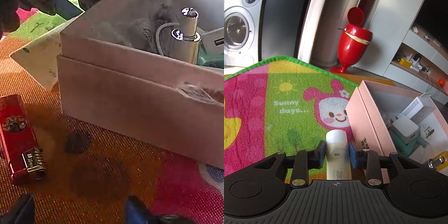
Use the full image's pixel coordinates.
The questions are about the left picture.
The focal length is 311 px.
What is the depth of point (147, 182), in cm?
18.6
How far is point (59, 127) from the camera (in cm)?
22.3
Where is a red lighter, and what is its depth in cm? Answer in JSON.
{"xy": [18, 139], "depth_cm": 20.3}
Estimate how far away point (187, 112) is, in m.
0.173
